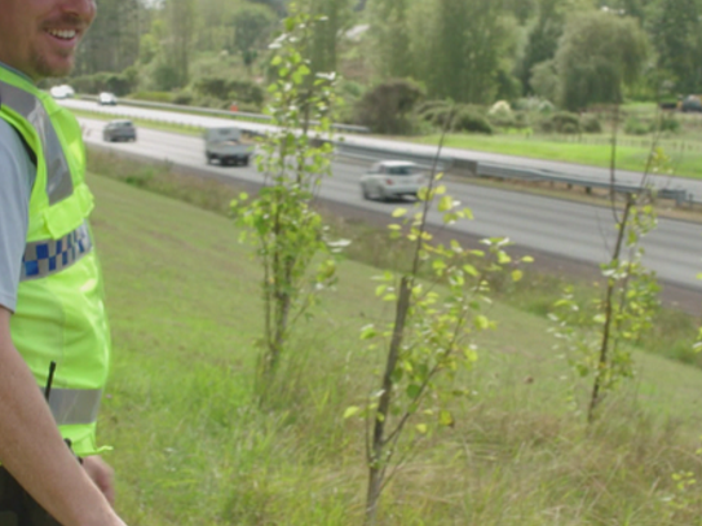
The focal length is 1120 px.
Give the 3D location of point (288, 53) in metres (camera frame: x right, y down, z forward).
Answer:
(-0.40, -1.36, 7.26)

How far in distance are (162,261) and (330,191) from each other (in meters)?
22.2

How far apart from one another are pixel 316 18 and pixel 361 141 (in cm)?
4437

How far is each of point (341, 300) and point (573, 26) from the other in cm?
5902

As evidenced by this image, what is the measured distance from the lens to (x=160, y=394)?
656 cm

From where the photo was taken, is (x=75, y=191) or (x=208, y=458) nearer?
(x=75, y=191)

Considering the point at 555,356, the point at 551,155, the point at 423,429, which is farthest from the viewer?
the point at 551,155

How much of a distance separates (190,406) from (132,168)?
98.2 ft

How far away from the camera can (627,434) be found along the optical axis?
26.7 feet

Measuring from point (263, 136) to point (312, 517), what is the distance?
10.9ft

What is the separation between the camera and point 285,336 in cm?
714

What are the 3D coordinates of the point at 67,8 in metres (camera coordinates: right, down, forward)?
(-0.55, -0.50, 2.16)

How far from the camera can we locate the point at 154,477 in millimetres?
5045

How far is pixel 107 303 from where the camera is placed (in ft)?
37.6

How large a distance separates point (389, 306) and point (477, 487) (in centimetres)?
964

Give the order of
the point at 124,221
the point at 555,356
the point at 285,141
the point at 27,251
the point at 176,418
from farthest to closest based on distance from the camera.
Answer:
the point at 124,221
the point at 555,356
the point at 285,141
the point at 176,418
the point at 27,251

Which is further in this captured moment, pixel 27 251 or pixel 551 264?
pixel 551 264

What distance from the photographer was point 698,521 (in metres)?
6.53

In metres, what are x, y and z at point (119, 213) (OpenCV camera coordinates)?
(-4.57, -0.97, 21.98)

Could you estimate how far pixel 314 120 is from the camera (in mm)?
7337

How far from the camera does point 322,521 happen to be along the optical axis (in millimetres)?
4673

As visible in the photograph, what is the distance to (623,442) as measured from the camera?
26.0 ft

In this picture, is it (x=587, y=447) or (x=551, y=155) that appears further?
(x=551, y=155)
